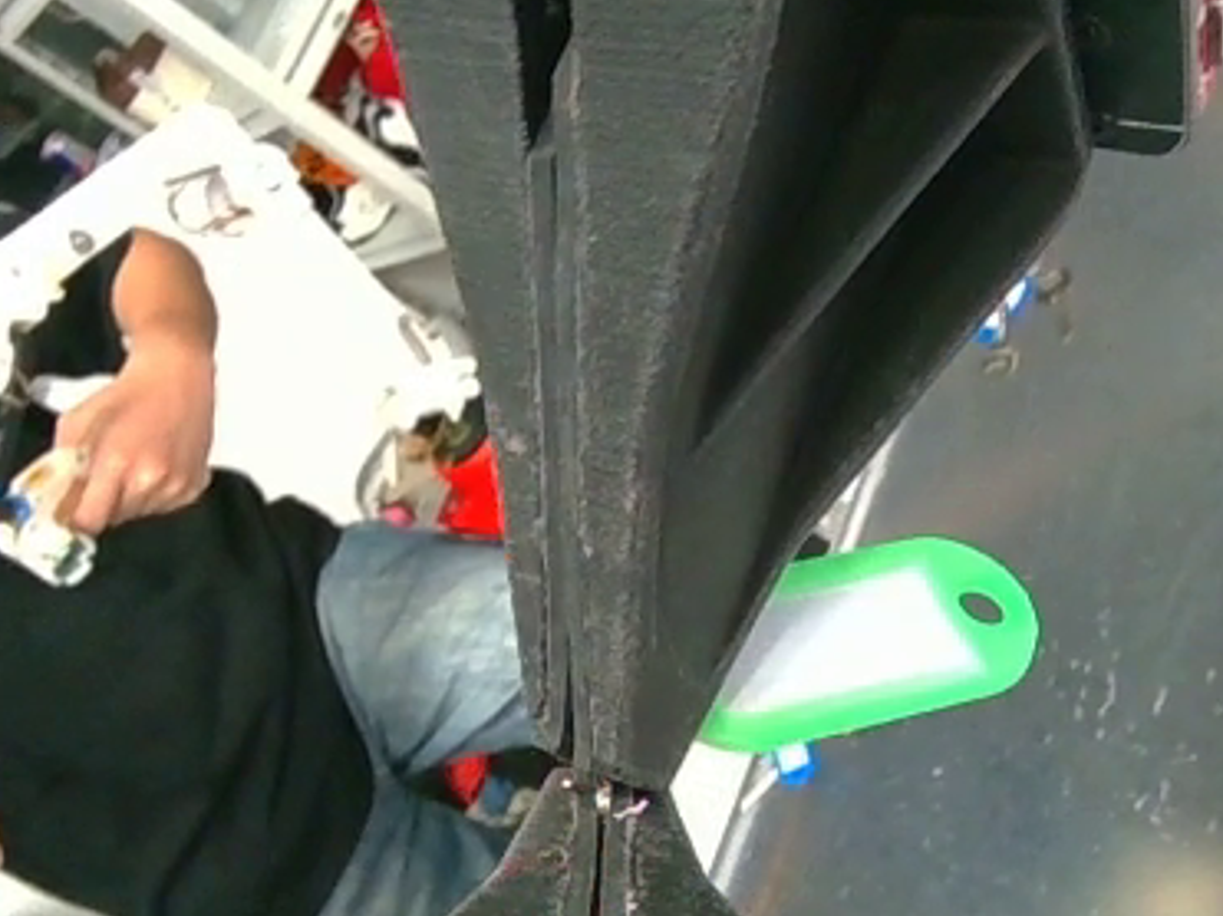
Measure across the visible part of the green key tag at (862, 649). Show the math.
True span ~ 1.9 cm
Edges: (838, 555), (882, 724)
Span in pixels = sqrt((882 - 838)**2 + (724 - 555)**2) = 175 px
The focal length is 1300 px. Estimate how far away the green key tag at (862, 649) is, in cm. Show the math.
Depth = focal length * true span / span in pixels = 1300 * 1.9 / 175 = 14.1 cm
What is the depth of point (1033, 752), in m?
0.634
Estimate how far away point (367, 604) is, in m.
1.063
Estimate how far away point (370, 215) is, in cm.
207.0
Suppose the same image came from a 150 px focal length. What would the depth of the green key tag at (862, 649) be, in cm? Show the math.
Depth = focal length * true span / span in pixels = 150 * 1.9 / 175 = 1.6 cm
